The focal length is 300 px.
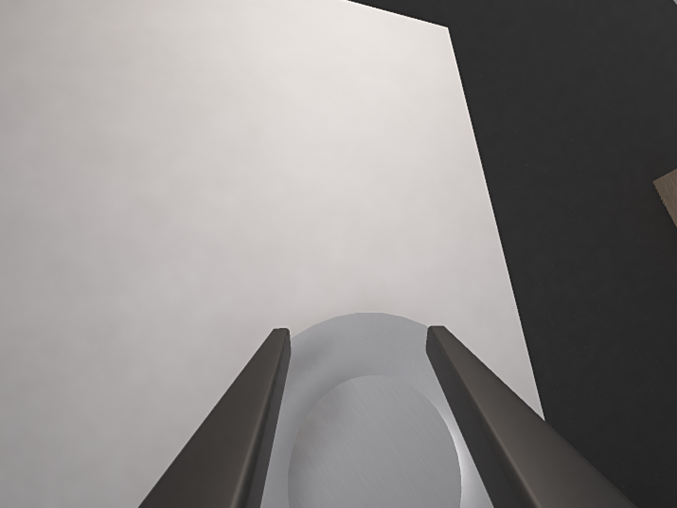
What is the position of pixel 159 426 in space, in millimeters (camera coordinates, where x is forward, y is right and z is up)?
(201, -119, -115)

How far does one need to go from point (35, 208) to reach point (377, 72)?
0.393 m

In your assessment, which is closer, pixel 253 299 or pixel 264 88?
pixel 253 299

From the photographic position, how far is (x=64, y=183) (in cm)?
25.2

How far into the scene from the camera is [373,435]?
225mm

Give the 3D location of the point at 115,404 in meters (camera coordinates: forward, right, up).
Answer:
(0.201, -0.148, -0.099)

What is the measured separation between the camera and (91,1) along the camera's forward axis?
33.9 cm

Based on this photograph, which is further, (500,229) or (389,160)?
(500,229)

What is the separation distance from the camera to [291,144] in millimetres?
323

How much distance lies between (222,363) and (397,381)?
0.449ft

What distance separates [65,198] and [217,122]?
0.484 ft

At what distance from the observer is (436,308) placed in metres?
0.284

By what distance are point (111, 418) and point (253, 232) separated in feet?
0.535

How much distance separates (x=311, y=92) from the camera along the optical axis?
36.1 cm

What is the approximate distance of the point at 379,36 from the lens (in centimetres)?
43.9

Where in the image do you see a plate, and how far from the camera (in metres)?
(367, 424), 0.227 metres

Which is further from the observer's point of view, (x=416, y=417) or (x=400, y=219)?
(x=400, y=219)

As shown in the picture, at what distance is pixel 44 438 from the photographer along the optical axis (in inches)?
7.34
